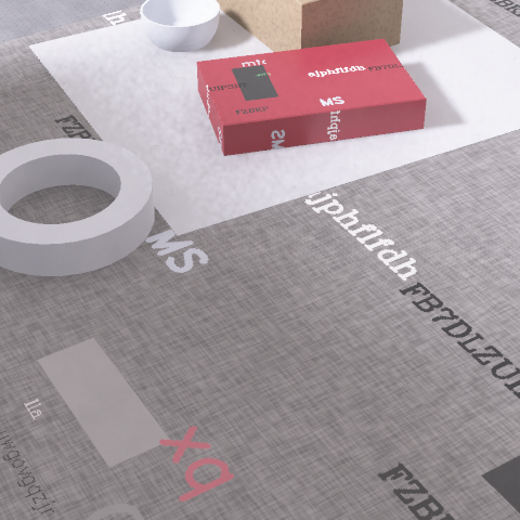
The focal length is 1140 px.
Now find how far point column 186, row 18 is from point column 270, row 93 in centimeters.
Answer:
17.1
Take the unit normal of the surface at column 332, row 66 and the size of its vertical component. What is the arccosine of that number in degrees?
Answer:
0
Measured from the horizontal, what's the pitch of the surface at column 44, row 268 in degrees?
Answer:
90
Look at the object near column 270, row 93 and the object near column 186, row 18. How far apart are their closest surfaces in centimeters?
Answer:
5.5
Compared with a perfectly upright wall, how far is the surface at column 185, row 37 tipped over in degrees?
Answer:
11
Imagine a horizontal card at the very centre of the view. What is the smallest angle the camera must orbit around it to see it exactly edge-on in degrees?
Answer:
38
